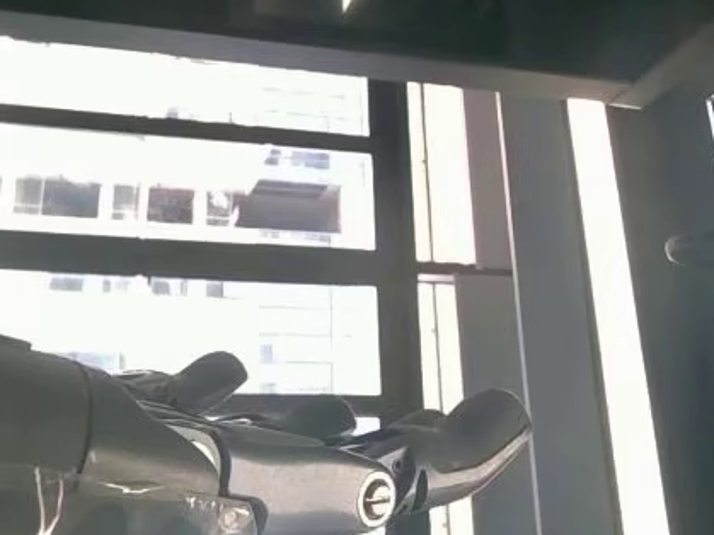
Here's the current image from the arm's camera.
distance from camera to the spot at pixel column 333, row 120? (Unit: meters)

2.97 m

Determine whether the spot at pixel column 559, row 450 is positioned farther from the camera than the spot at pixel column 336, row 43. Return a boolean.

true

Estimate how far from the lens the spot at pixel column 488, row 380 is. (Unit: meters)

2.76 m

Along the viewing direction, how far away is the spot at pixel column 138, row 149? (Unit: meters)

2.75 m

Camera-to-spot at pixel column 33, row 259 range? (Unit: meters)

2.56 m

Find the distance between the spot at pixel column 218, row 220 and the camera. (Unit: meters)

2.76 m

